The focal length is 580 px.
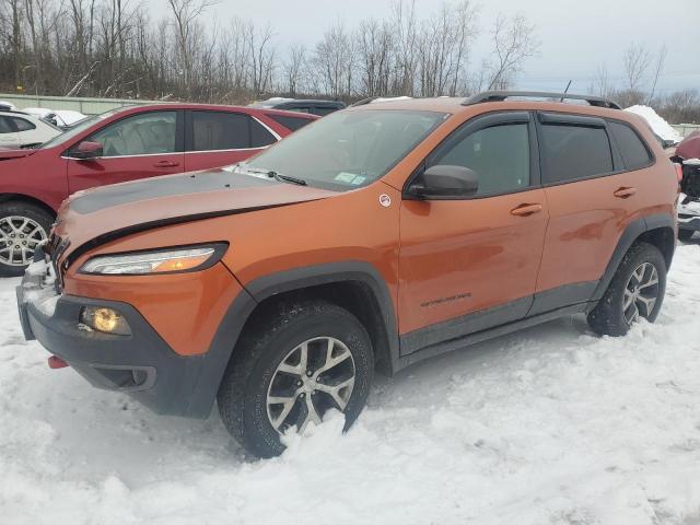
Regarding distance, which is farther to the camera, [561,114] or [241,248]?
[561,114]

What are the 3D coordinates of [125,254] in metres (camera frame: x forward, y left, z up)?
(2.35, 0.92, 0.03)

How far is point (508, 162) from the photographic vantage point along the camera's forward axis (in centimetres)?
347

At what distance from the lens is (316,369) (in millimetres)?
2752

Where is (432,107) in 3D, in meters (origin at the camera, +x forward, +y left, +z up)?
(3.46, -0.50, 0.93)

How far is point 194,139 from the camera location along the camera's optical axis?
6156mm

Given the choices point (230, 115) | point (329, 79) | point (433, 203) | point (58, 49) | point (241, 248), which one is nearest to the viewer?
point (241, 248)

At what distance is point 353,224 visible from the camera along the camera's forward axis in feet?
8.92

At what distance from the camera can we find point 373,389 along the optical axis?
3477mm

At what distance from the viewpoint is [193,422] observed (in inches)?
120

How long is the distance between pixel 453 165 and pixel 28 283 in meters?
2.24

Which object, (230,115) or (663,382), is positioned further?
(230,115)

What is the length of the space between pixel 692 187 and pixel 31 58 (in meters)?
39.7

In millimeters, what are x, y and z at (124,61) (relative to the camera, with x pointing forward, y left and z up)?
(39375, 15441, 13722)

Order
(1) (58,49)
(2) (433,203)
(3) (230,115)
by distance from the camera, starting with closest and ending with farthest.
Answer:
(2) (433,203)
(3) (230,115)
(1) (58,49)

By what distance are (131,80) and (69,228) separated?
4120 cm

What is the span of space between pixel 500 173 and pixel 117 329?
7.47 feet

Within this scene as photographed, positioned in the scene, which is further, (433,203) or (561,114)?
(561,114)

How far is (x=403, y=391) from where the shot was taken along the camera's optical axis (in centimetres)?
347

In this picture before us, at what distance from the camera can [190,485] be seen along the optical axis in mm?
2533

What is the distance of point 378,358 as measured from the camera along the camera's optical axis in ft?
9.96

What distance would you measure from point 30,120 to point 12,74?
105 ft

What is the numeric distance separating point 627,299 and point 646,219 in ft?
2.00
